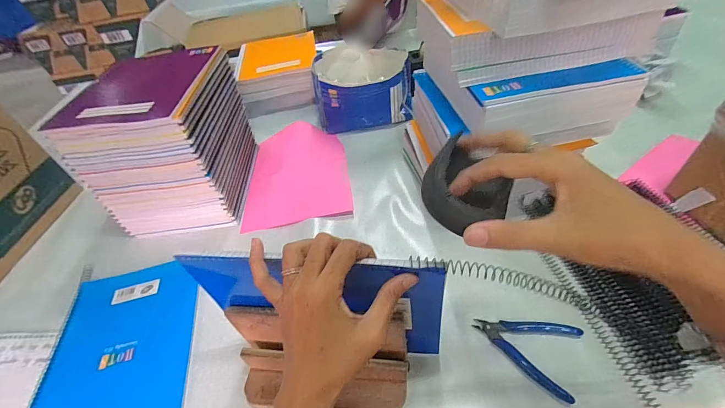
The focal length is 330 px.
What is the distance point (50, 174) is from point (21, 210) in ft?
0.27

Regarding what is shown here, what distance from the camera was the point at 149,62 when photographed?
0.56 metres

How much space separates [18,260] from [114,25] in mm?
1847

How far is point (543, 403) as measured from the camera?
371 millimetres

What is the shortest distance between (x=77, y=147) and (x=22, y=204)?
25.4 cm

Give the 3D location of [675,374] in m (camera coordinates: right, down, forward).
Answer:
(0.342, 0.186, 0.360)

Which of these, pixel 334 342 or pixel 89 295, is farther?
pixel 89 295

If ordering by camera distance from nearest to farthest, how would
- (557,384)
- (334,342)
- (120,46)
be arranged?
(334,342) < (557,384) < (120,46)

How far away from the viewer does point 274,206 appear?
2.067 ft

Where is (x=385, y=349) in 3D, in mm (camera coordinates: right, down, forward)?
(27, 165, 374)

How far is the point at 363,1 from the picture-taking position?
1.01 metres

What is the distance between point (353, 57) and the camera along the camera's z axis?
0.80 m

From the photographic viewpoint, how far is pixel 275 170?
676 mm

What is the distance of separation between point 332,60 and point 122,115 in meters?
0.45

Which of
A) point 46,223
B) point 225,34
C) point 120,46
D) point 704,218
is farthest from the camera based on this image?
point 120,46

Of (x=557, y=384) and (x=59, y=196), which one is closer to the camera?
(x=557, y=384)

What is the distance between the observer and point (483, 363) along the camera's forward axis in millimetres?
406

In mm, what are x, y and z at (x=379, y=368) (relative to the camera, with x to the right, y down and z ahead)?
(19, 187, 377)

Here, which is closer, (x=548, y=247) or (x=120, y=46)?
(x=548, y=247)

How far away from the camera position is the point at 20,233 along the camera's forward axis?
23.27 inches

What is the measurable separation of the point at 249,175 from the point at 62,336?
15.09 inches

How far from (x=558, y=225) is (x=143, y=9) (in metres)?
2.34

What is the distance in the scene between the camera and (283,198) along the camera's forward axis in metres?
0.64
